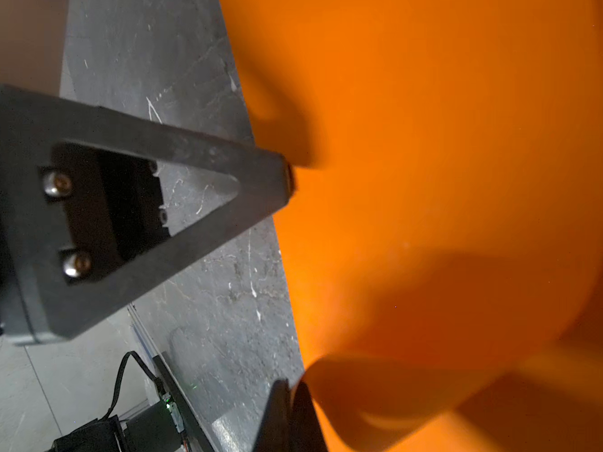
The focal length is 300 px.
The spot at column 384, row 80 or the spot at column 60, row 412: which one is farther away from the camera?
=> The spot at column 60, row 412
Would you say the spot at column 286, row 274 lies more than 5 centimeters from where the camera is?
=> Yes
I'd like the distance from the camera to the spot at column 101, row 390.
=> 64.1 centimeters
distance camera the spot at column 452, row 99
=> 6.3 centimeters
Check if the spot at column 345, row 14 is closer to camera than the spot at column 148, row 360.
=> Yes
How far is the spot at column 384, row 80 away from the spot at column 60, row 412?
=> 82.4 centimeters
